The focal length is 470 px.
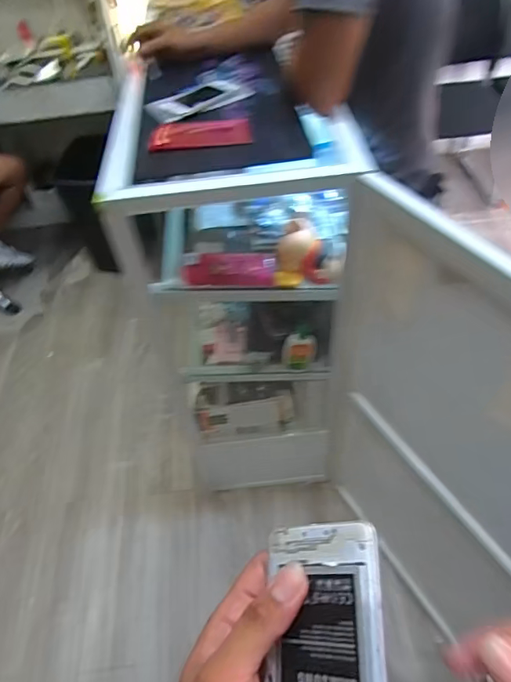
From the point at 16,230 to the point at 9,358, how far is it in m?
0.617

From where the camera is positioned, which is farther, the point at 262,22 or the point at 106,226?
the point at 262,22

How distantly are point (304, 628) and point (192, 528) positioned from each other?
4.072 ft

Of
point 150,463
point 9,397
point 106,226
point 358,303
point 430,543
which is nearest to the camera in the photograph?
point 106,226

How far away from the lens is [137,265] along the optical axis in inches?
30.95

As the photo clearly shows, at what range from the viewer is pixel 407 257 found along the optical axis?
66.1 centimetres

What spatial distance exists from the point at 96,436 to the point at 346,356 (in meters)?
1.059

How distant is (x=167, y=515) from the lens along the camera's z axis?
55.16 inches

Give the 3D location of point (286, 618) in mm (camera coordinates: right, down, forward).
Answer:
(16, 144, 241)

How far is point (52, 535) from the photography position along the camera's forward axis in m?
1.425

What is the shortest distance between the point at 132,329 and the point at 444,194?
1.228m

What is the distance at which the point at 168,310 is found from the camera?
1.917m

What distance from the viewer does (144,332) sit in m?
1.824

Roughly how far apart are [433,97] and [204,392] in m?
0.860

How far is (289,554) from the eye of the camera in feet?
0.884

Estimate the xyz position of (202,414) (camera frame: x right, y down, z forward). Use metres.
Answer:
(-0.133, 0.184, 1.173)

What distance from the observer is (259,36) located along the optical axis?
91.2 centimetres

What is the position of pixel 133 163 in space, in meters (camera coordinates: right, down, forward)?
(-0.195, -0.284, 0.746)

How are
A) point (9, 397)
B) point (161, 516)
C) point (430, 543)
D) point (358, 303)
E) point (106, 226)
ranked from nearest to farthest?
point (106, 226) < point (358, 303) < point (430, 543) < point (161, 516) < point (9, 397)

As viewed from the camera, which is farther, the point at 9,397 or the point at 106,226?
the point at 9,397

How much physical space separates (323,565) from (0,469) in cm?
161.7

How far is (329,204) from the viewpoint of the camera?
913 millimetres
